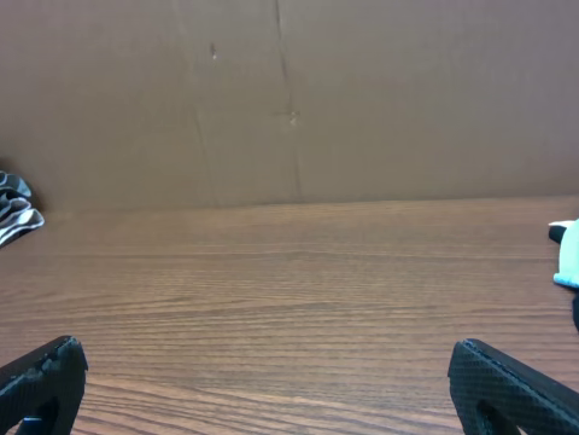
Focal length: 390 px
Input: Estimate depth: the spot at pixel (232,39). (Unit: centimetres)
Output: Approximately 54.5 centimetres.
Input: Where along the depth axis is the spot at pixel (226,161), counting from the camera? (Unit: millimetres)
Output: It's roughly 636 millimetres from the lens.
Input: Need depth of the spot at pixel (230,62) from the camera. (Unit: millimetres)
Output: It's 561 millimetres away.
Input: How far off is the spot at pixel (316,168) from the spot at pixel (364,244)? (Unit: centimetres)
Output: 17.0 centimetres
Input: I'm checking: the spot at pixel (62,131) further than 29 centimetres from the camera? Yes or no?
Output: yes
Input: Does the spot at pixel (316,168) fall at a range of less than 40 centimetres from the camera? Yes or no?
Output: no
